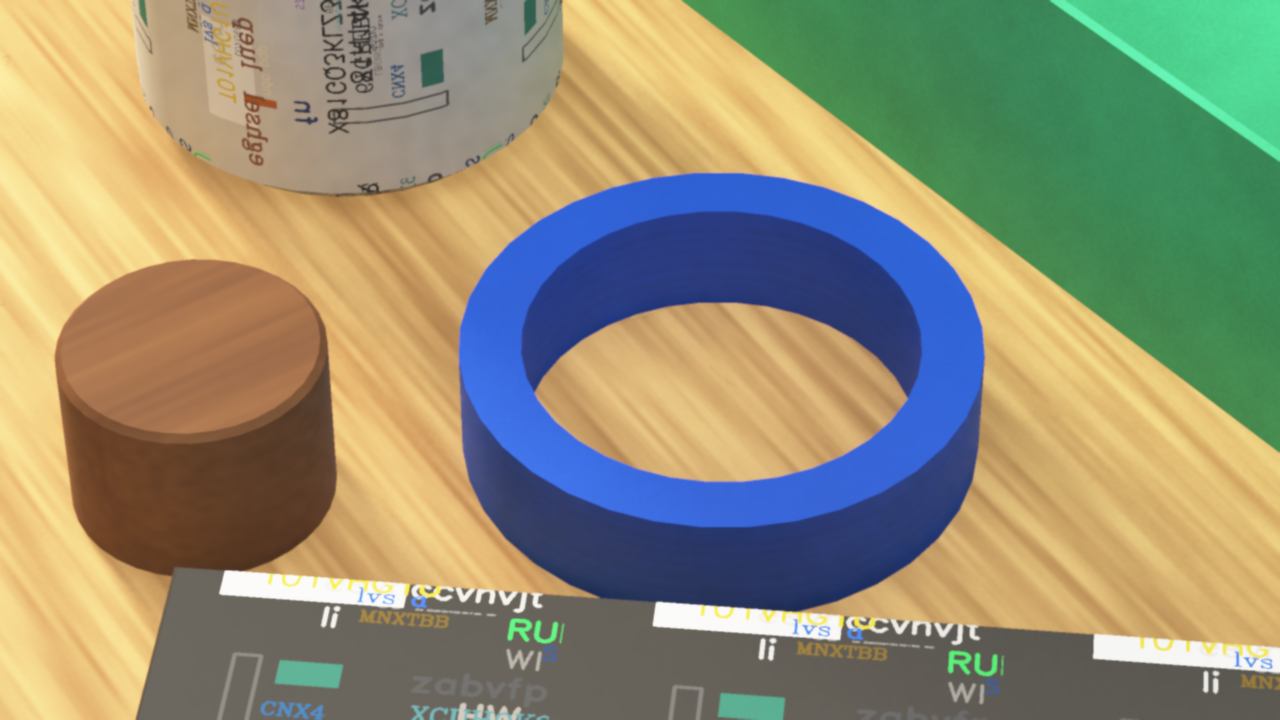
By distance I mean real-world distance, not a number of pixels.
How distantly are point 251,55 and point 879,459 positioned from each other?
15.8 centimetres

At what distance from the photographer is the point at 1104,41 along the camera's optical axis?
80.6 centimetres

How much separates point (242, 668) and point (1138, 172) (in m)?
0.208

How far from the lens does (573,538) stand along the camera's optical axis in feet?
2.573

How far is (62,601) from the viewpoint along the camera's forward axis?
79.1 cm

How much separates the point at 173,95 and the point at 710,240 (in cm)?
11.7

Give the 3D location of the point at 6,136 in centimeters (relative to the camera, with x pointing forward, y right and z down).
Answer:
(89.0, -13.2, -4.7)

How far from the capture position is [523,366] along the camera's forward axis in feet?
2.632

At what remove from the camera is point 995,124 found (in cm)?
84.8

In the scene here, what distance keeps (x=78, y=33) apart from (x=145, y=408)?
6.46 inches

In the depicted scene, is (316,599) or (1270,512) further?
(1270,512)

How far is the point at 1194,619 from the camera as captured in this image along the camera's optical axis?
0.787m

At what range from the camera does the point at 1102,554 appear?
2.622 ft

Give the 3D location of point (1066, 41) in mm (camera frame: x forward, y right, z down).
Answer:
(816, 82, -61)

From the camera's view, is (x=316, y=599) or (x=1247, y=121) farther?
(x=1247, y=121)

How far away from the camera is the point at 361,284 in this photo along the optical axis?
0.856 meters
